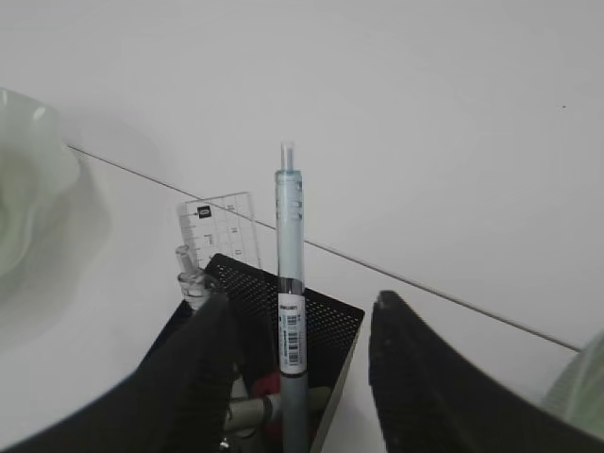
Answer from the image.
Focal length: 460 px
The camera sees the surface at x=86, y=117 at a depth of 43.7 centimeters.
The surface at x=132, y=154 has a depth from the camera of 40.7 centimeters.
The distance from the camera to the surface at x=42, y=413 comes out to 27.2 centimeters.
